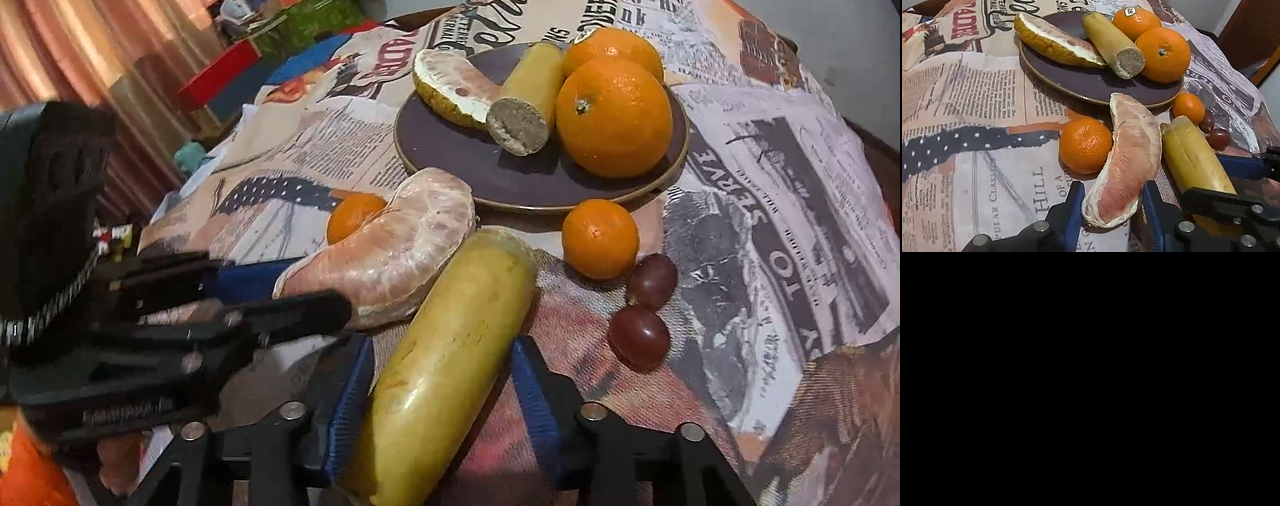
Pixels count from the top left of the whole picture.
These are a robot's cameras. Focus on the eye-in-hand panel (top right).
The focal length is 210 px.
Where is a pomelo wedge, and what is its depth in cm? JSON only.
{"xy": [1053, 40], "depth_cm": 18.1}
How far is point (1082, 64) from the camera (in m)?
0.201
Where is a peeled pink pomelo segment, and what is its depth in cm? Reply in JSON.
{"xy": [1132, 149], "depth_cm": 13.2}
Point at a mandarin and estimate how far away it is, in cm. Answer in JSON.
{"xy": [1085, 149], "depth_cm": 12.5}
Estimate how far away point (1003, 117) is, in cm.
14.4
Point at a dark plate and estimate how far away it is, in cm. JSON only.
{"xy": [1060, 85], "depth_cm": 16.9}
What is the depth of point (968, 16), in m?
0.210
